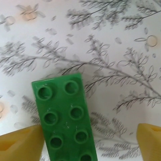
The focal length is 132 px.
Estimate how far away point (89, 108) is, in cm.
10.5
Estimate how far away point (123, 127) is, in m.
0.110
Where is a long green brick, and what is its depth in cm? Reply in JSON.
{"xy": [66, 119], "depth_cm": 8.4}
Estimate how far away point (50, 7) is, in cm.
9.4
